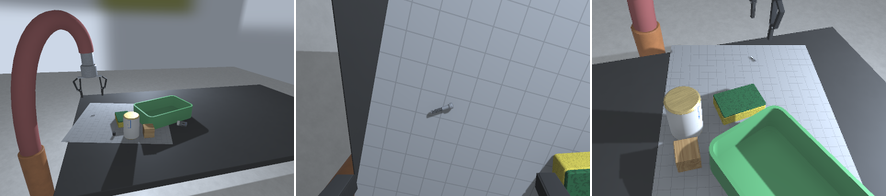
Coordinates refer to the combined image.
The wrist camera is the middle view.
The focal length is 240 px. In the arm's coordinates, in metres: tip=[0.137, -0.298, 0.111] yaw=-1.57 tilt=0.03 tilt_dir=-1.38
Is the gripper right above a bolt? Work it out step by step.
Bolt: at (443, 108)
Spot straight below the gripper: (450, 107)
Gap right in the picture ~ -0.007 m
Gap up in the picture ~ -0.001 m
Picture right, in the arm's axes = (cos(yaw), sin(yaw)) = (cos(-1.57), sin(-1.57)) = (0.001, -1.000)
Picture up, in the arm's axes = (-sin(yaw), cos(yaw)) = (1.000, 0.001)
Move = gap right * picture right + gap up * picture up = -0.007 * (0.001, -1.000) + (-0.001) * (1.000, 0.001) = (-0.001, 0.007) m
New position = tip + move = (0.137, -0.298) + (-0.001, 0.007) = (0.136, -0.291) m
Distance to move = sqrt((-0.001)**2 + 0.007**2) = 0.007 m
Lined up (within 0.02 m)? 0.007 < 0.02, so yes
